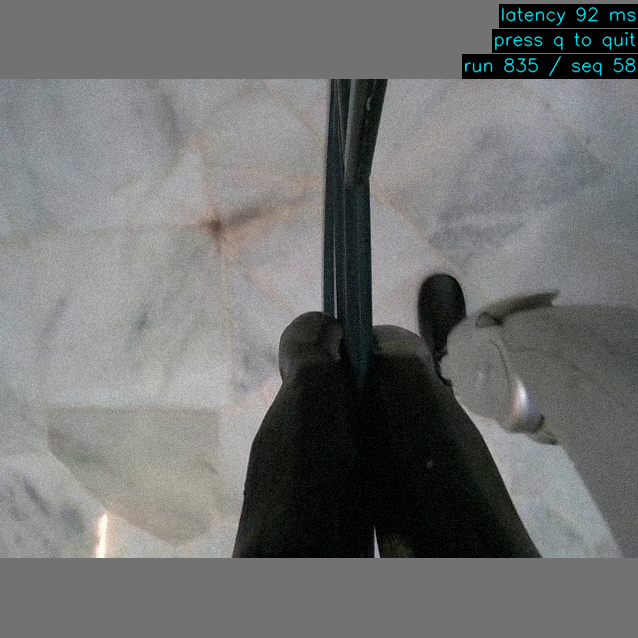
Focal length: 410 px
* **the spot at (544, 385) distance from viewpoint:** 21.7 centimetres
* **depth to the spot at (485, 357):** 28.6 centimetres
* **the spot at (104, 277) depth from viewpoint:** 70.4 centimetres
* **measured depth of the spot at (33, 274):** 72.7 centimetres
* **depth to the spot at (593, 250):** 58.9 centimetres
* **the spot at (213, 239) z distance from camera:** 66.7 centimetres
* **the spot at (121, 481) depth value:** 73.7 centimetres
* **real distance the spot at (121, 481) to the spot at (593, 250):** 87.8 centimetres
